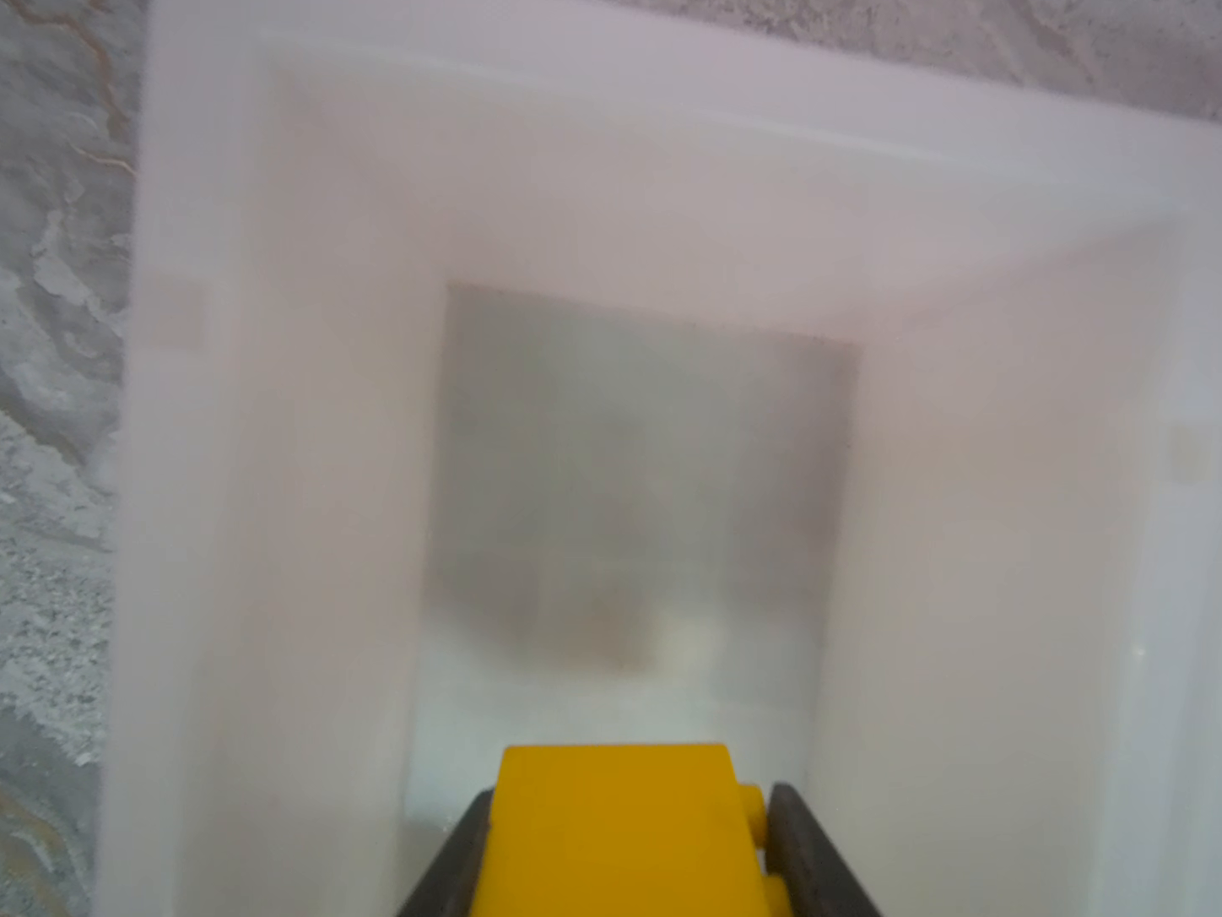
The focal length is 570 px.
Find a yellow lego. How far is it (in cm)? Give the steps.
Position in the image: (625, 907)
Endpoints: (479, 876), (764, 876)
Size in pixels = 764 - 479 = 285 px
Physical size ≈ 3.8 cm
Distance from the camera = focal length · physical size / size in pixels = 570 · 3.8 / 285 = 7.6 cm
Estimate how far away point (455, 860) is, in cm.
7.5
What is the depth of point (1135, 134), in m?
0.063
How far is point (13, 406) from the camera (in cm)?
12.7
